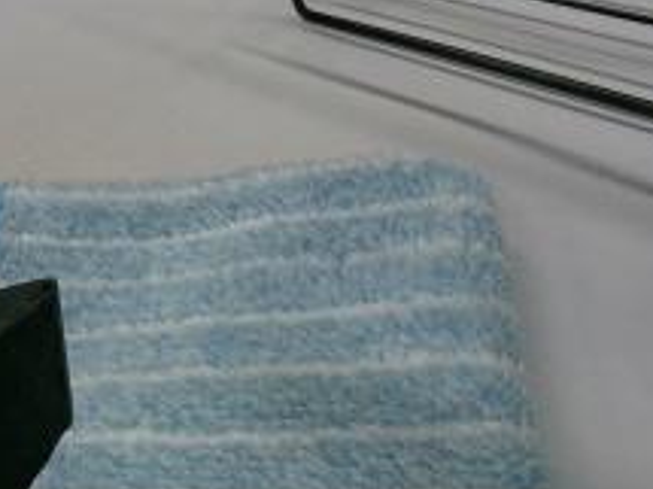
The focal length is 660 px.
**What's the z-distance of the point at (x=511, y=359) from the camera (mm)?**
148 millimetres

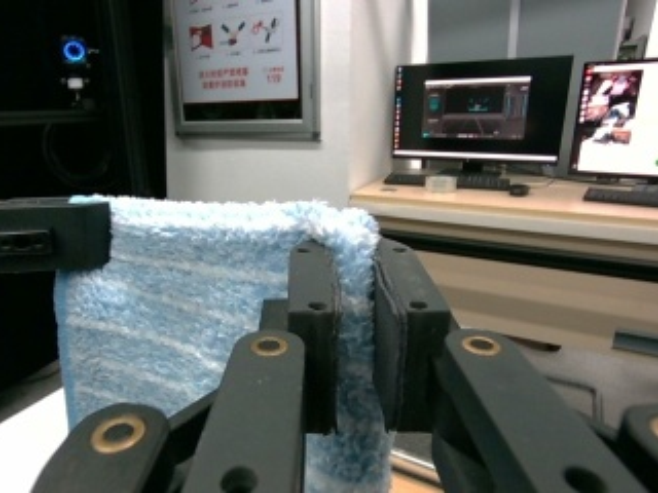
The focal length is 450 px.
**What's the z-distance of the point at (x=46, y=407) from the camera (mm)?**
632 millimetres

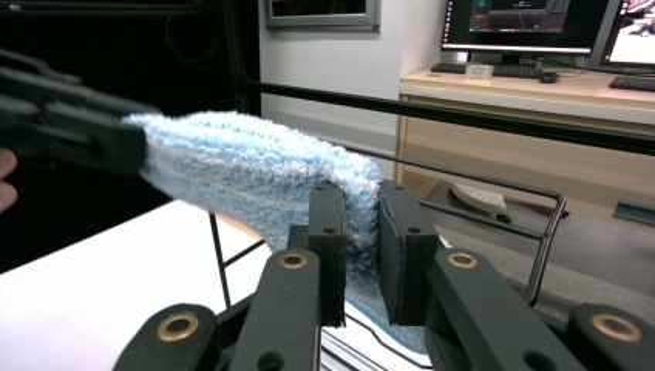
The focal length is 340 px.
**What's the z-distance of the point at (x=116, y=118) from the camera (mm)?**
163 millimetres

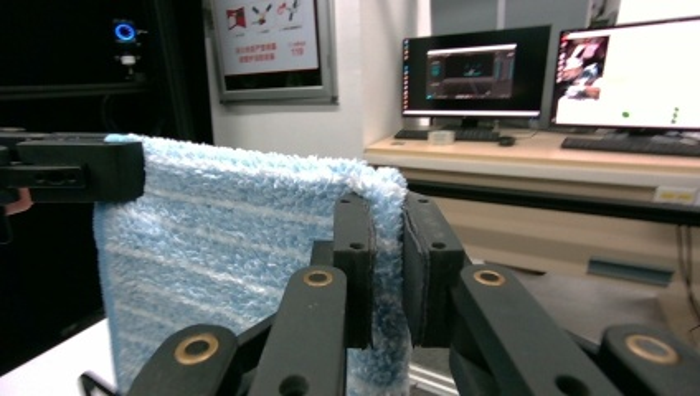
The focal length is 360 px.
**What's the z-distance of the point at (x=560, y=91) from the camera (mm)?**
1397 millimetres

